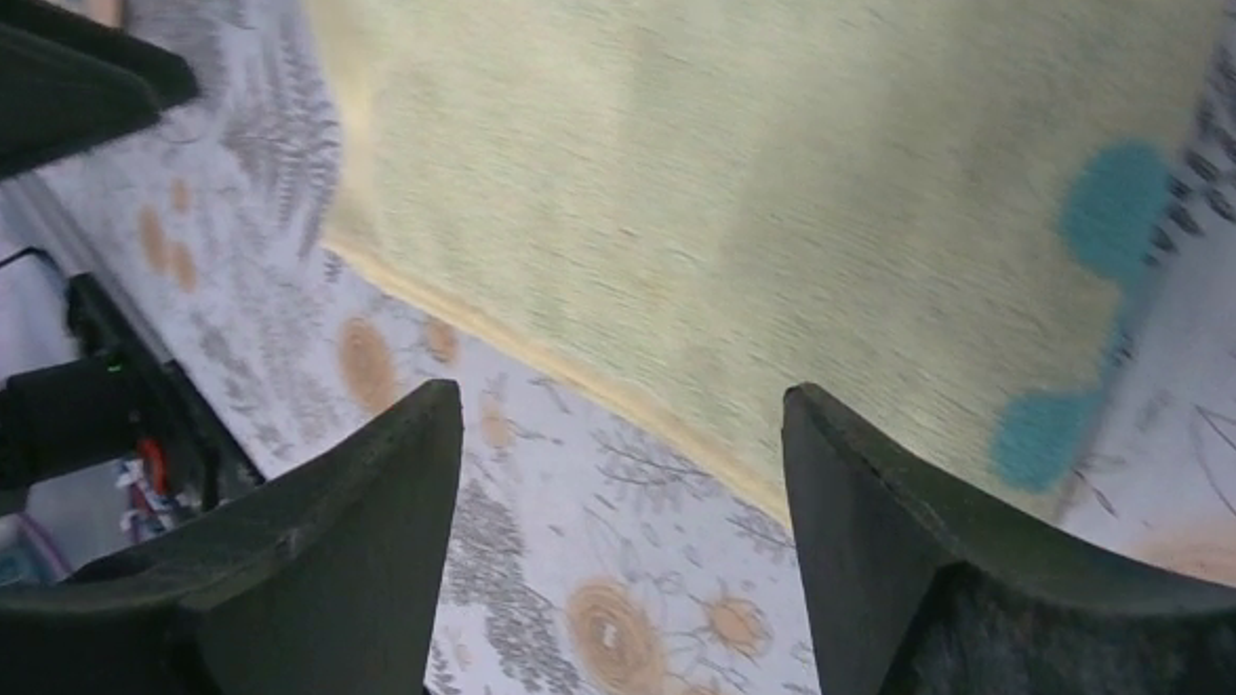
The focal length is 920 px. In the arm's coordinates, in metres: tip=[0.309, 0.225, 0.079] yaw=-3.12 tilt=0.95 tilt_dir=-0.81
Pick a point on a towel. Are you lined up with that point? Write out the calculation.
Towel: pixel (763, 148)
Going straight down, the gripper lands at: (812, 324)
Offset right in the picture ≈ -0.014 m
Offset up in the picture ≈ 0.035 m
Picture right, in the arm's axes = (cos(yaw), sin(yaw)) = (cos(-3.12), sin(-3.12)) = (-1.000, -0.022)
Picture up, in the arm's axes = (-sin(yaw), cos(yaw)) = (0.022, -1.000)
Move = offset right · picture right + offset up · picture up = -0.014 · (-1.000, -0.022) + 0.035 · (0.022, -1.000) = (0.015, -0.035) m
Target = tip + move = (0.309, 0.225) + (0.015, -0.035) = (0.324, 0.190) m
Length of the move = √(0.015² + (-0.035)²) = 0.038 m
Lined up (within 0.02 m)? 0.038 ≥ 0.02, so no
